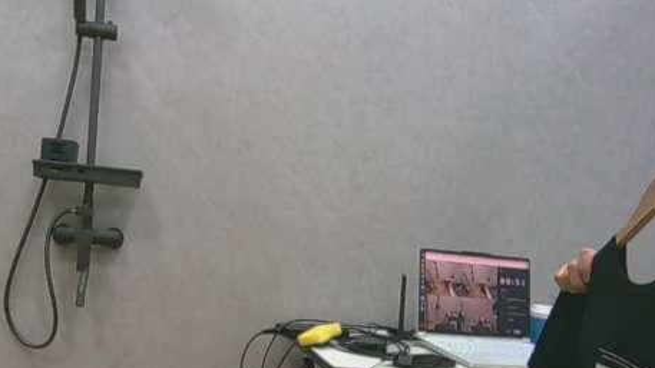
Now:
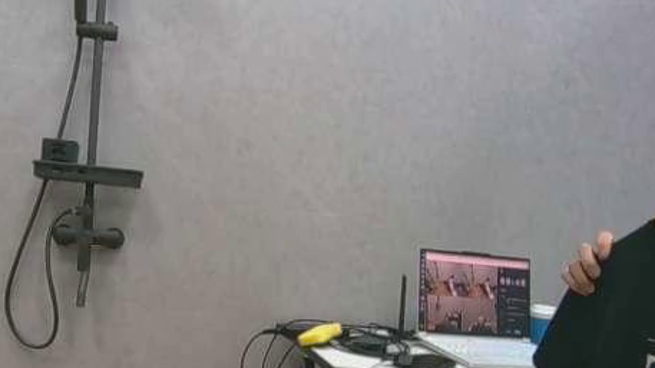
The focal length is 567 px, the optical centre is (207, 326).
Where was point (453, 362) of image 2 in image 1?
[453, 362]
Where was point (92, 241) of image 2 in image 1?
[91, 240]
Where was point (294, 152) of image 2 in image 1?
[294, 152]
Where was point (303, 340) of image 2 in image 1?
[302, 340]
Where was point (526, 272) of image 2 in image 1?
[526, 272]
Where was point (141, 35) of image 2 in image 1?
[140, 34]
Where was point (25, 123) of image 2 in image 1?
[24, 123]
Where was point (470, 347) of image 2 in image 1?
[470, 347]
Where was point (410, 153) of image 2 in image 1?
[410, 153]
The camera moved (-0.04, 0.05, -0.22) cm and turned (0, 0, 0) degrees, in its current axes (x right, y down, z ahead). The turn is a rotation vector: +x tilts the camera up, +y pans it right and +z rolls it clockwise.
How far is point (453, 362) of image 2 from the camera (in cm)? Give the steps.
Same point in image 1: (453, 362)
Lens distortion: small
Corrected for the turn = (453, 362) rotated by (0, 0, 0) degrees = (453, 362)
Shift in x = 453 − 453 = 0 px, too small to triangulate
Depth by eye ≈ 130.6 cm
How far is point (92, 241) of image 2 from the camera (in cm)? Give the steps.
Same point in image 1: (91, 240)
Lens distortion: small
Corrected for the turn = (91, 240) rotated by (0, 0, 0) degrees = (91, 240)
Shift in x = 91 − 92 = -1 px, too small to triangulate
Depth by eye ≈ 156.6 cm
